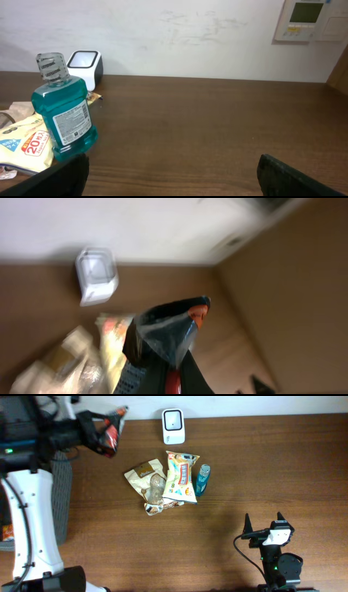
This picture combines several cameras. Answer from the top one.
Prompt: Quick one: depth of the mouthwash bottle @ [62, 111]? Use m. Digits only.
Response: 0.255

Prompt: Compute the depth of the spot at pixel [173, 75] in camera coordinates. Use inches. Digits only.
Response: 25.3

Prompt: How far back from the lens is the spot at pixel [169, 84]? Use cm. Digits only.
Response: 58.1

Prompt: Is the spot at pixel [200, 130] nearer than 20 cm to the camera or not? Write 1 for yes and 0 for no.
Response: 0

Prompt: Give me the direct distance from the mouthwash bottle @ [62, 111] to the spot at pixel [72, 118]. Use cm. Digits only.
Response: 2.1

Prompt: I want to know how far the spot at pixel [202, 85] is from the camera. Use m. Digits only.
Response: 0.587

